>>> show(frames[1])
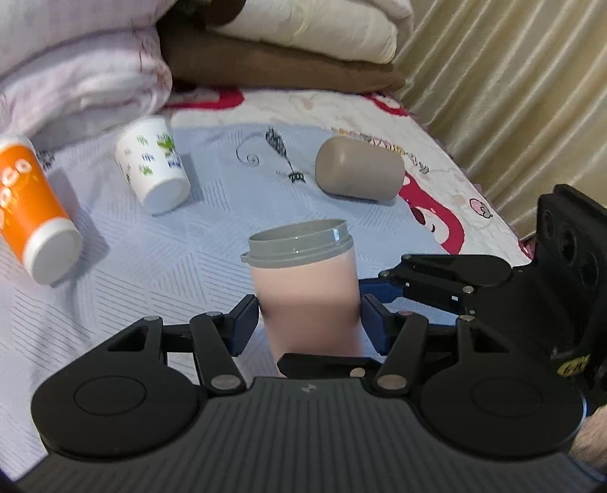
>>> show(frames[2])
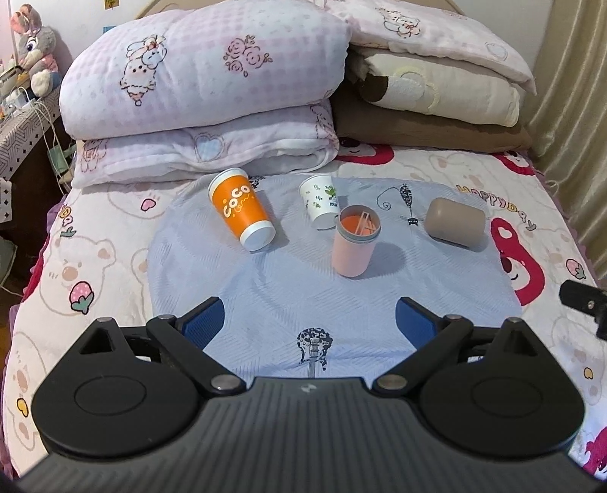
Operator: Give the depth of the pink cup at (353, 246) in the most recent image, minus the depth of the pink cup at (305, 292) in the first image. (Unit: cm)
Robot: 24.4 cm
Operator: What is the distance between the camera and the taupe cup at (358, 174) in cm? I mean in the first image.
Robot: 33.7 cm
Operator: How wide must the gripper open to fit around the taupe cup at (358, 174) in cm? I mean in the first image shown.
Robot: 7.5 cm
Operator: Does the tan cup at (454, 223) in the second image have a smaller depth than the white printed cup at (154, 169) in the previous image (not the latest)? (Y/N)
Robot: N
